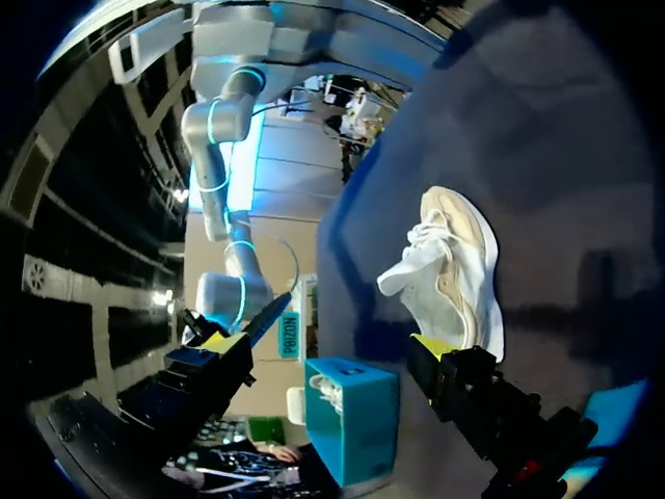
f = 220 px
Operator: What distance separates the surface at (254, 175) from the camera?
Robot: 1.91 m.
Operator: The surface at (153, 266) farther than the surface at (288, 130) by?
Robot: 2.09 m.
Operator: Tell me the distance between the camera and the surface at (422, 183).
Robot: 0.41 m.
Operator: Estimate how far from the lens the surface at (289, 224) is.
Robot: 2.35 m.
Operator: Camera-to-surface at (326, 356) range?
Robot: 0.90 m.
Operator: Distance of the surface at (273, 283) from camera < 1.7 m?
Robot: Nope.
